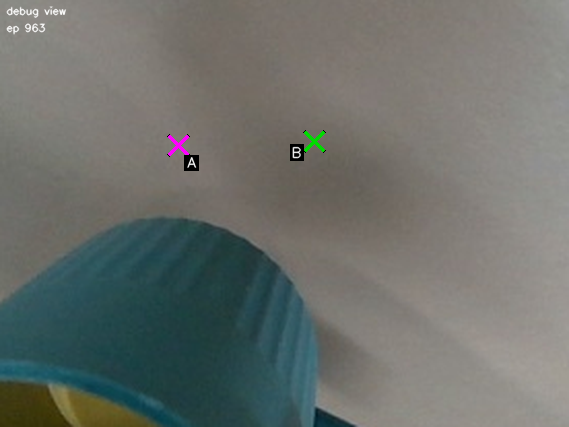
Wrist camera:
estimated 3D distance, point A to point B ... 4 cm
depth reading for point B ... 23 cm
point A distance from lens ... 24 cm
